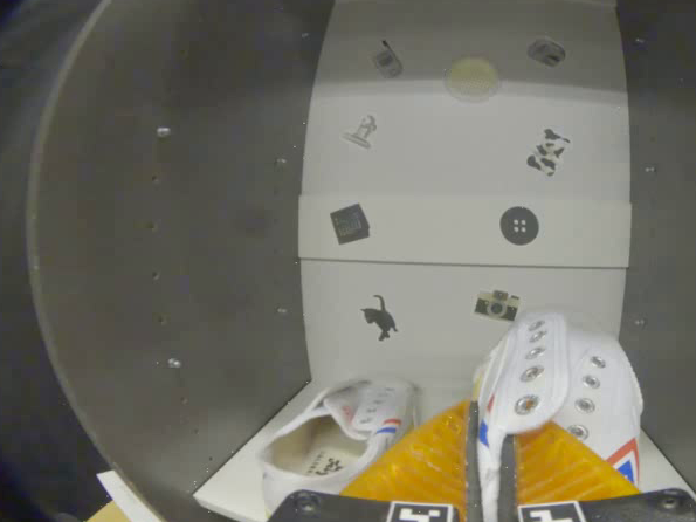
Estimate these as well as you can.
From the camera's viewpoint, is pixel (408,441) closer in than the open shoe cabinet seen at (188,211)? Yes
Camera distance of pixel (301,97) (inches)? The camera is 14.9 inches from pixel (301,97).
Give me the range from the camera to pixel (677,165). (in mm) Maybe 197 millimetres.
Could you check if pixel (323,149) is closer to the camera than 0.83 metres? Yes
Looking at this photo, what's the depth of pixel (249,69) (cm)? It's 28.6 centimetres away.
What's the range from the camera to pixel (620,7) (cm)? Roughly 25.2 centimetres from the viewpoint.
